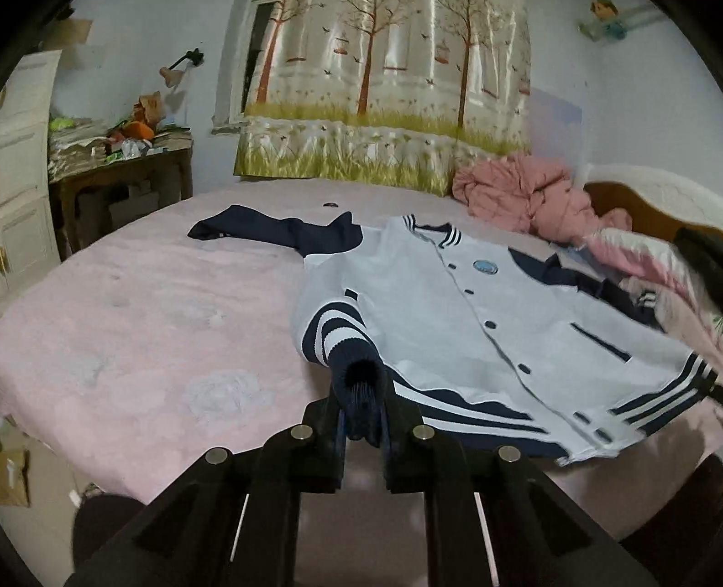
Where along the depth axis is the surface at x=463, y=164, counting from the camera (centimetres)? Reply in plain English.
Answer: From the viewpoint of this photo, the surface at x=463, y=164 is 131.3 centimeters away.
How far off is the surface at x=154, y=335 from whoever took this picture (centimetres)? Reply in plain English.
Answer: As far as I can tell, the surface at x=154, y=335 is 28.2 centimeters from the camera.
Determine the distance from the surface at x=458, y=187 to the surface at x=328, y=212. Answer in centimetres. Reply in plain English.
Answer: Between the surface at x=458, y=187 and the surface at x=328, y=212, the distance is 77.5 centimeters.
What's the range from the camera to the surface at x=458, y=187 (centimetres)? Reply in plain English.
Answer: Seen from the camera, the surface at x=458, y=187 lies at a depth of 127.6 centimeters.
